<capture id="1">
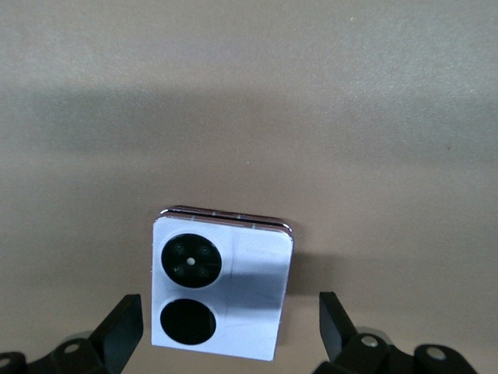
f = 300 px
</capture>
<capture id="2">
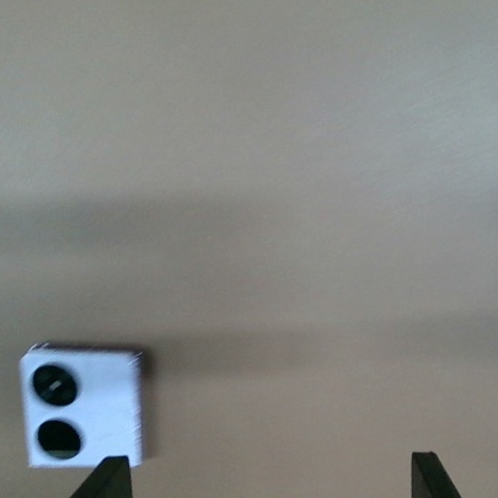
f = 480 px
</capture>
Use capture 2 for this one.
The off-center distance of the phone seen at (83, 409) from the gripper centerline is 13.5 cm to the left.
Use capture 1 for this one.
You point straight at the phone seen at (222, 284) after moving 0.5 cm to the left and 0.8 cm up.
